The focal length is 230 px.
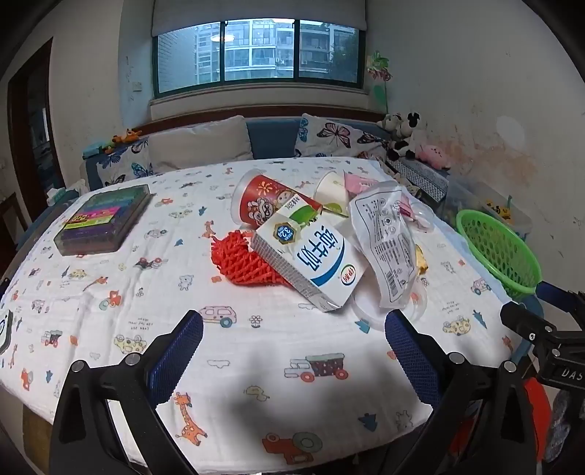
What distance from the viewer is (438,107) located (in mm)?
1009

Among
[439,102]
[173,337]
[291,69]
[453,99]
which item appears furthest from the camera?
[291,69]

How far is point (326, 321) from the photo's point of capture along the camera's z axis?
22.5cm

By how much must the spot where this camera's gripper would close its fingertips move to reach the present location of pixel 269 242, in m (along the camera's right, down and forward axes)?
(-0.020, -0.040, 0.071)

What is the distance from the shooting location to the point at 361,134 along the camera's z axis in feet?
4.096

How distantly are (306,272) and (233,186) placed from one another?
36.0cm

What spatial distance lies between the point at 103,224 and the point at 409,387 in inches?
19.92

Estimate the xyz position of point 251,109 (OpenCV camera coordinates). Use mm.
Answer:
(-290, -1002, 1379)

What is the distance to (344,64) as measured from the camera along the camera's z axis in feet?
5.420

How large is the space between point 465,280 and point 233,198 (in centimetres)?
36.6

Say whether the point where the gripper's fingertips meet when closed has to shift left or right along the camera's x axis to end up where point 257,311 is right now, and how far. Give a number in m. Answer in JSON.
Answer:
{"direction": "left", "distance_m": 0.037}

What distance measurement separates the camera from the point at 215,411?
0.146 m

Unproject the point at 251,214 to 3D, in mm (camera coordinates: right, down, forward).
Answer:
(-57, -48, 311)

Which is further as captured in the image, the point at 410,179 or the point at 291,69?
the point at 291,69

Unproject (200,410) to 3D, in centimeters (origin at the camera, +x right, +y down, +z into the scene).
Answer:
(-7.8, 13.9, 14.5)

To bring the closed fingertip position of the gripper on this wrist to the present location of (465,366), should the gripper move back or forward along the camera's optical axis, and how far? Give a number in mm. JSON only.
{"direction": "back", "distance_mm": 75}

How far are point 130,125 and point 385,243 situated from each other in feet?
6.114

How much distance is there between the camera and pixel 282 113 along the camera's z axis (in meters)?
1.428

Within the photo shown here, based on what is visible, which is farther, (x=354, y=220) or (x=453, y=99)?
(x=453, y=99)

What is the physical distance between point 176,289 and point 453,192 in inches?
43.09

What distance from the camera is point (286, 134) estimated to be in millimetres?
1248

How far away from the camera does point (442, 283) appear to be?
10.26 inches

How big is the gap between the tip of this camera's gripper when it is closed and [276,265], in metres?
0.097

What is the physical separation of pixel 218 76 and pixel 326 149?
140.3 cm

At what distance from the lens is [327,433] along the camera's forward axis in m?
0.134

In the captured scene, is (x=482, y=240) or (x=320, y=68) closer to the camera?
(x=482, y=240)

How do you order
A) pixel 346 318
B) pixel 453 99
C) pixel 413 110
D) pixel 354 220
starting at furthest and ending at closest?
pixel 413 110
pixel 453 99
pixel 346 318
pixel 354 220
